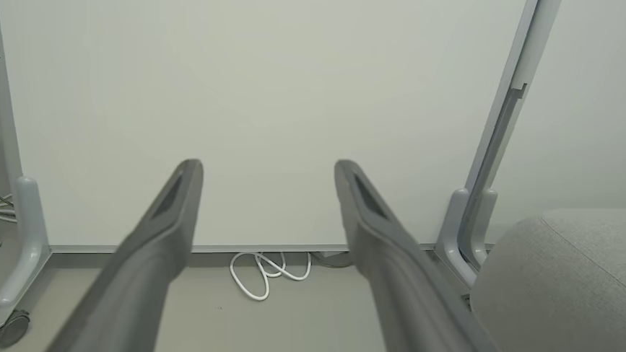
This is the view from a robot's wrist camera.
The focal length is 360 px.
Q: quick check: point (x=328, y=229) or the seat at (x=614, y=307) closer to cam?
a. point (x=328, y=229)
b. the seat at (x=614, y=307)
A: b
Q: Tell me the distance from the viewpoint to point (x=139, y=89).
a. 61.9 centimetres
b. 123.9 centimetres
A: a
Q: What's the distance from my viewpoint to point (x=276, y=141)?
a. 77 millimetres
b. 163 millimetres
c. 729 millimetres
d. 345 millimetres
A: c
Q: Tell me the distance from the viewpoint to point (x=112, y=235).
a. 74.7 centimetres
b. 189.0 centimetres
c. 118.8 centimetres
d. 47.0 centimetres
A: a
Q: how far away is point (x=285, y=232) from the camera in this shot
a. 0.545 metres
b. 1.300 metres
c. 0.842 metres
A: c
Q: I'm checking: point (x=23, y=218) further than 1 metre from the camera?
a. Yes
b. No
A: b
